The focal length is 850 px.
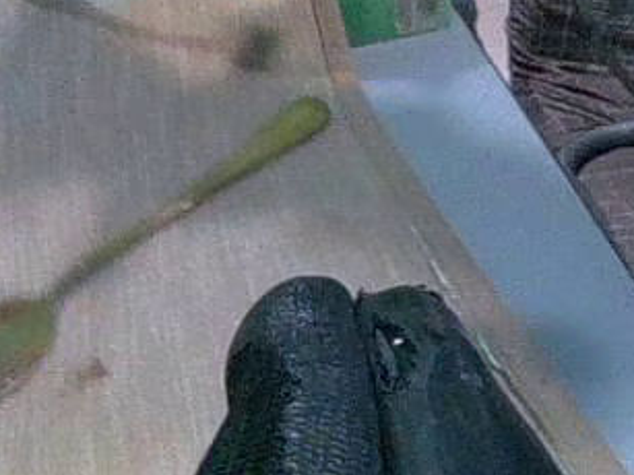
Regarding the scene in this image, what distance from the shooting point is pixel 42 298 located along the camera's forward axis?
0.842ft

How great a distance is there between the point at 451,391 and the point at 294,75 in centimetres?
27.6

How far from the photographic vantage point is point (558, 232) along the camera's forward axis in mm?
247

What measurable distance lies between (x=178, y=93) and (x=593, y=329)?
0.188 m

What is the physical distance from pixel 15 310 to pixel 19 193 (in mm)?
60

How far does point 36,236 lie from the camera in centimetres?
27.9

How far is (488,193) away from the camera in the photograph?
0.873ft

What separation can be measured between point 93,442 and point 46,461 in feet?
0.041

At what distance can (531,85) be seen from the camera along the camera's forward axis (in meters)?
0.843

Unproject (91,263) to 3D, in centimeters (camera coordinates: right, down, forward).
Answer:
(-7.2, 0.9, 26.5)

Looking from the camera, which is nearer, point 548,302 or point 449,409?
point 449,409

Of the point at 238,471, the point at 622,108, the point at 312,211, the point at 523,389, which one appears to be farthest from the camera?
the point at 622,108

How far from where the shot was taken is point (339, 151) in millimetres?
294

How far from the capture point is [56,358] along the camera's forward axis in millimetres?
237

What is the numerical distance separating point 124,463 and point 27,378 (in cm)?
4.6

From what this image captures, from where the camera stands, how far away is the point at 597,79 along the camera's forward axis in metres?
0.821

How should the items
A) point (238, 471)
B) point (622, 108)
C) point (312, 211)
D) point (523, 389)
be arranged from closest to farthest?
point (238, 471), point (523, 389), point (312, 211), point (622, 108)

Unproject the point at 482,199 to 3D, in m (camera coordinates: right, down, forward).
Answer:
(0.051, -0.011, 0.264)

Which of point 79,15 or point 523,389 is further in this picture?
point 79,15

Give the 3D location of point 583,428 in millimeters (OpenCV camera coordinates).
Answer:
(61, 45, 196)

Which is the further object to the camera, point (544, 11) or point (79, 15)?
point (544, 11)

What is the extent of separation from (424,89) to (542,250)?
0.097m

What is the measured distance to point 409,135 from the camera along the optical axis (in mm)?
296
